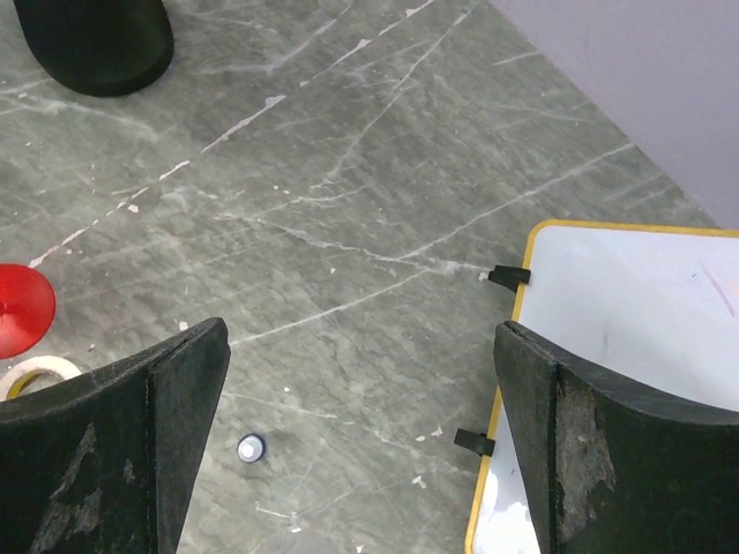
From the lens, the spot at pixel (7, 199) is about 36.8 cm away.
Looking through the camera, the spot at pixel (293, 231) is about 40.5 cm away.
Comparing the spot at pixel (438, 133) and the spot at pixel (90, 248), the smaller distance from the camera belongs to the spot at pixel (90, 248).
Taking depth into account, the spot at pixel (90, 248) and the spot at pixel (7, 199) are 7.9 cm apart.
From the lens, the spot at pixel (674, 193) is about 49.6 cm away.
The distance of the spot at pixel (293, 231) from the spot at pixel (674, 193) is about 41.5 cm.
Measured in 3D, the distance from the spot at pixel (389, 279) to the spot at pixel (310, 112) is 18.2 cm.
